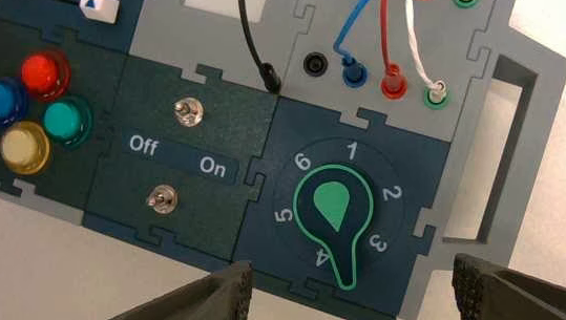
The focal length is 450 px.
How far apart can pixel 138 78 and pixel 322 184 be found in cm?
13.5

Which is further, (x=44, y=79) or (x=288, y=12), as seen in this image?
(x=44, y=79)

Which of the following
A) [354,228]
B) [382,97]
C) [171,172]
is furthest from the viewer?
[171,172]

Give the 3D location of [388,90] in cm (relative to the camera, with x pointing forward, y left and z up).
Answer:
(24.3, -5.8, 3.8)

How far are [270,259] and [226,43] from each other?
0.129 m

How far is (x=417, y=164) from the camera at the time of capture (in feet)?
0.778

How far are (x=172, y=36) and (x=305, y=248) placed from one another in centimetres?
14.9

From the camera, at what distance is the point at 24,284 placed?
15.58 inches

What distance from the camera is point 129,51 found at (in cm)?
28.7

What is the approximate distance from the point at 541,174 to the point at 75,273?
0.375m

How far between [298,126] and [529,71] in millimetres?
128

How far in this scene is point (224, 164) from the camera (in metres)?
0.265

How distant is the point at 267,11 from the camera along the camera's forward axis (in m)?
0.266

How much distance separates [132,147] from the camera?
0.281 metres

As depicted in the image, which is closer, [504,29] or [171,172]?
[504,29]

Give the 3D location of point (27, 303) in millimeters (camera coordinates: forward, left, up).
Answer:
(394, 215, -123)

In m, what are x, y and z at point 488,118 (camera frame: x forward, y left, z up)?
(0.307, -0.147, 0.030)

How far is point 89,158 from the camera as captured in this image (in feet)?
0.946

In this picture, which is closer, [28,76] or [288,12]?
[288,12]

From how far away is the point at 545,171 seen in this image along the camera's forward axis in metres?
0.297

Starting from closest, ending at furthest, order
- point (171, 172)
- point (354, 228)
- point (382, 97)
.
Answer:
point (354, 228) → point (382, 97) → point (171, 172)

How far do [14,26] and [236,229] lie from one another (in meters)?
0.196

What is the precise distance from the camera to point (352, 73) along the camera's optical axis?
0.245m
